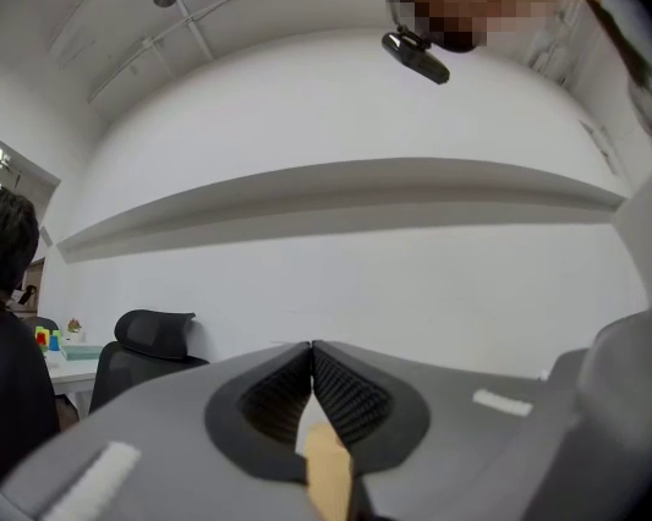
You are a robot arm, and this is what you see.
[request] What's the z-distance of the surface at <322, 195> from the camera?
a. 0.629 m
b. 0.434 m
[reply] a. 0.629 m
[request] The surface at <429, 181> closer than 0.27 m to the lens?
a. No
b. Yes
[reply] a. No
